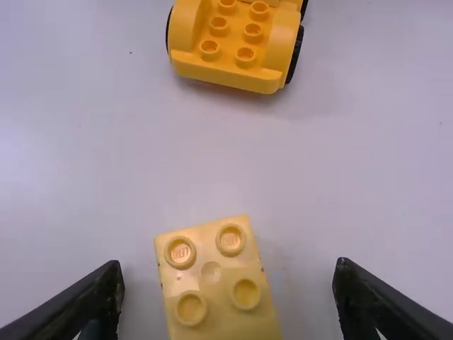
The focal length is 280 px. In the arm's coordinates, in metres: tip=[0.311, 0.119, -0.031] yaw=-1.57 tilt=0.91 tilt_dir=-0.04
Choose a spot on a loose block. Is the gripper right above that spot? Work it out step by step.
Loose block: at (218, 282)
Where the gripper would land: (229, 275)
Gap right in the image ≈ -0.004 m
Gap up in the image ≈ -0.003 m
Image right, in the arm's axes = (cos(yaw), sin(yaw)) = (cos(-1.57), sin(-1.57)) = (0.001, -1.000)
Image up, in the arm's axes = (-sin(yaw), cos(yaw)) = (1.000, 0.001)
Move = gap right * image right + gap up * image up = -0.004 * (0.001, -1.000) + (-0.003) * (1.000, 0.001) = (-0.003, 0.004) m
Goal = tip + move = (0.311, 0.119) + (-0.003, 0.004) = (0.308, 0.123) m
Distance to move = sqrt((-0.003)^2 + 0.004^2) = 0.005 m
Lined up (within 0.02 m)? 0.005 < 0.02, so yes
